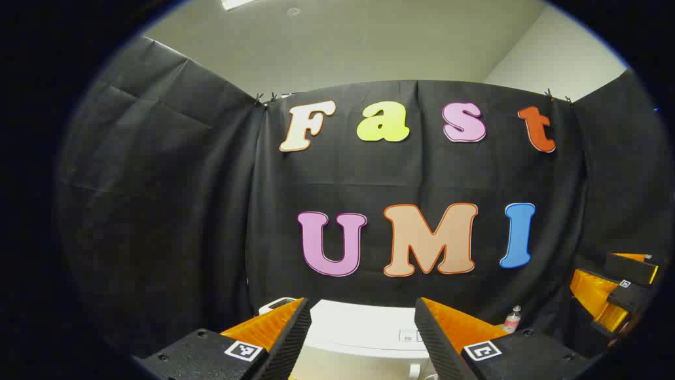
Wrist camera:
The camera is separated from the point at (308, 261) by 818 mm.
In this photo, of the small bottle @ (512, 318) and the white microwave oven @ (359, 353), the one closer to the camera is the white microwave oven.
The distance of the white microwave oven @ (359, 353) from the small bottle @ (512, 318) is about 567 mm.
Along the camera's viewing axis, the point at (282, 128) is 1026 mm out.
